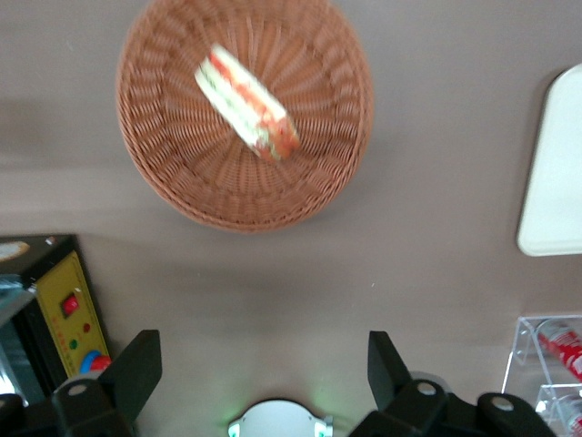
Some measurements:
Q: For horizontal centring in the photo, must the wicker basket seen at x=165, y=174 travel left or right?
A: right
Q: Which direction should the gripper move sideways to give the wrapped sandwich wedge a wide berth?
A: right
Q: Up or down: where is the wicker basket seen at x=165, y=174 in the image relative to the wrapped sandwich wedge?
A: down
